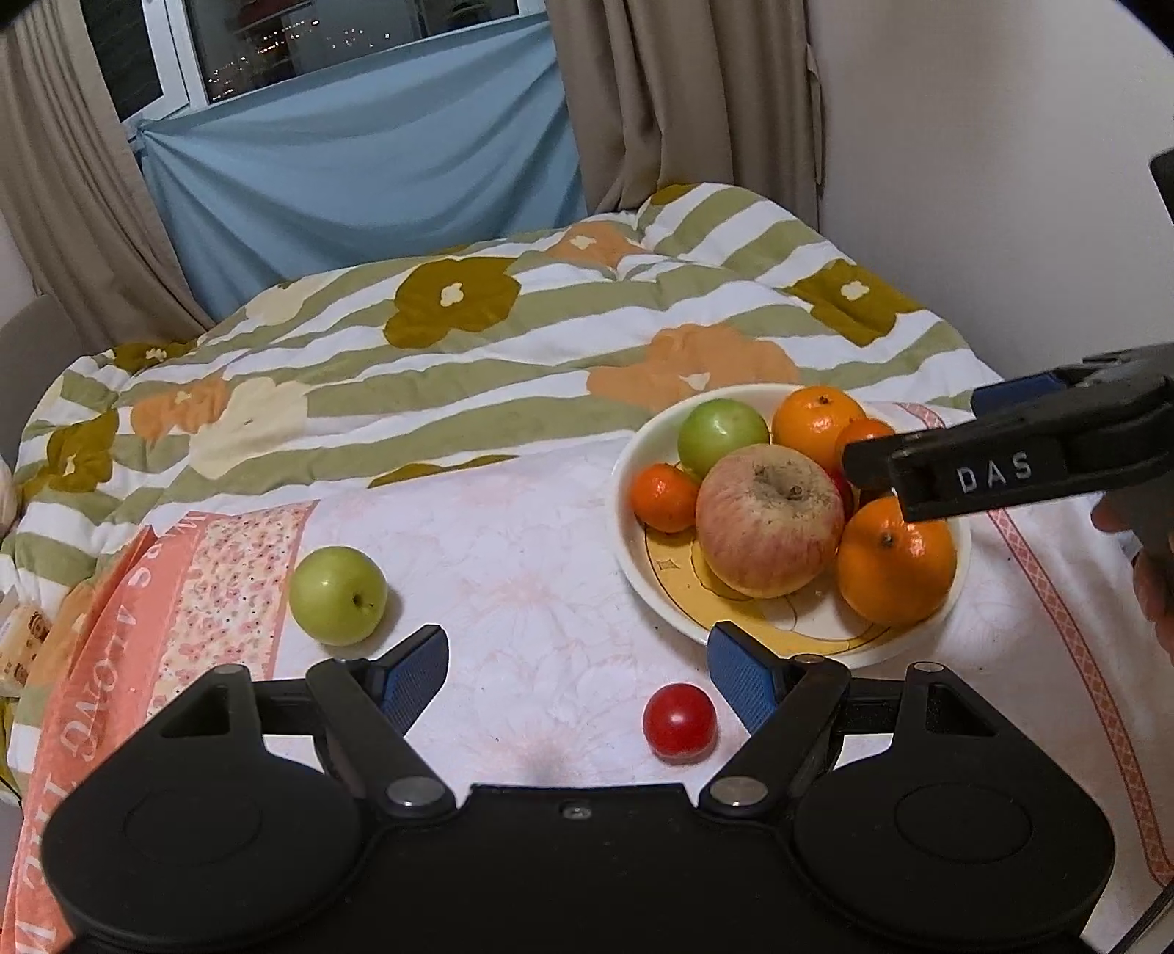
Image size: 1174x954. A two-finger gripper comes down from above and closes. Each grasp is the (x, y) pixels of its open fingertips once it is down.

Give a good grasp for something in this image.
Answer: [[620, 724], [737, 731]]

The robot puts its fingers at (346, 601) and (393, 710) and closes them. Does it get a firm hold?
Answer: No

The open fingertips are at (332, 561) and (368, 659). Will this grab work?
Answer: Yes

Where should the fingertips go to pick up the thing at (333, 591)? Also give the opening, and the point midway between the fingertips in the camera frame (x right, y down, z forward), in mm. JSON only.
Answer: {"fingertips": [[295, 650], [397, 564]], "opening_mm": 77, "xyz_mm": [-129, 54, 283]}

